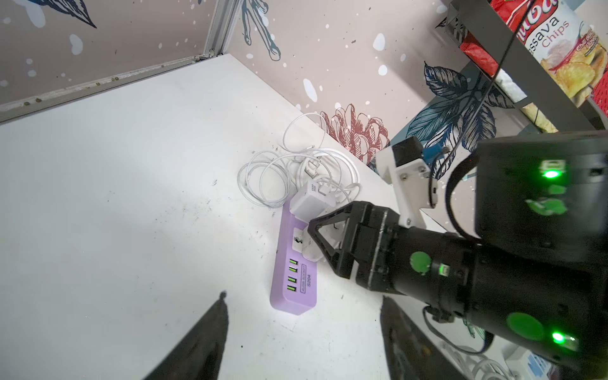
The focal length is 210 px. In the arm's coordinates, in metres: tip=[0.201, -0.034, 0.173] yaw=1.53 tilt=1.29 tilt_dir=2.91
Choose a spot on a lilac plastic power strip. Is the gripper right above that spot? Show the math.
Lilac plastic power strip: at (294, 277)
Spot straight below the gripper: (198, 359)
Offset right in the image ≈ 0.084 m
Offset up in the image ≈ 0.077 m
Image right, in the arm's axes = (cos(yaw), sin(yaw)) = (cos(1.53), sin(1.53)) = (0.041, 0.999)
Image up, in the arm's axes = (-sin(yaw), cos(yaw)) = (-0.999, 0.041)
Move = offset right × image right + offset up × image up = 0.084 × (0.041, 0.999) + 0.077 × (-0.999, 0.041) = (-0.073, 0.087) m
Target = tip + move = (0.201, -0.034) + (-0.073, 0.087) = (0.128, 0.053) m
Length of the move = √((-0.073)² + 0.087²) = 0.114 m
Lined up (within 0.02 m)? 0.114 ≥ 0.02, so no
